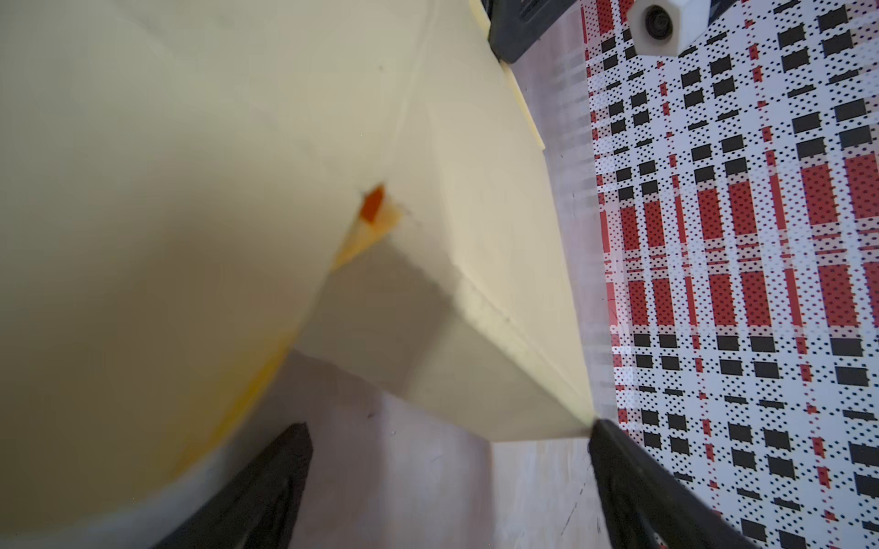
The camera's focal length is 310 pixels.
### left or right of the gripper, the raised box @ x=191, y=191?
left

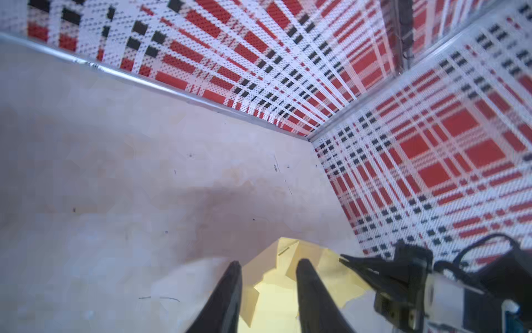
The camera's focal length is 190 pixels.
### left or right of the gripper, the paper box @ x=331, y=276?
right

